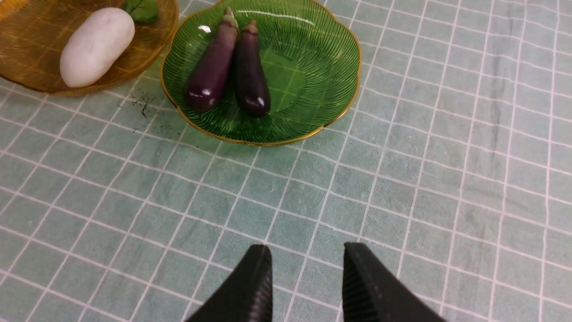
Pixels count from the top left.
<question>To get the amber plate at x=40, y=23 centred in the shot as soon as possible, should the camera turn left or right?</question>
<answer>Left.</answer>
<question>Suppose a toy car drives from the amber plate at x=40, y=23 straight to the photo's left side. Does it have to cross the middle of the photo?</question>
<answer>No.</answer>
